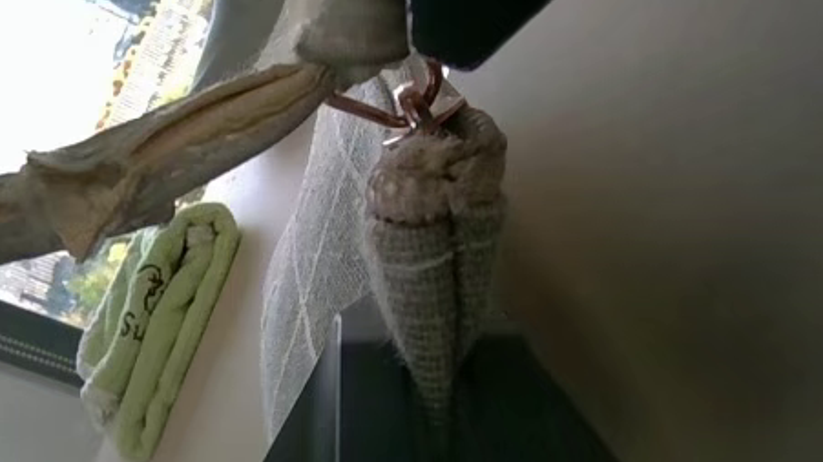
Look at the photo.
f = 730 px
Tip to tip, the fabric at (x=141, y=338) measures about 135 mm.
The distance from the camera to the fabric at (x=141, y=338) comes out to 399 mm.
